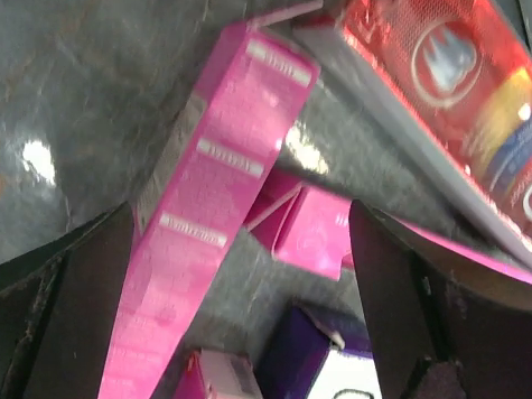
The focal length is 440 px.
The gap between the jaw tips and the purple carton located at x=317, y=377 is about 9.4 cm.
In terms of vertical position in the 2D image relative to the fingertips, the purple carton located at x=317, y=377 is further down.
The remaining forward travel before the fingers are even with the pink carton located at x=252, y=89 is 3.6 cm.
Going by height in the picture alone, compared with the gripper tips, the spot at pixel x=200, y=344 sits lower.
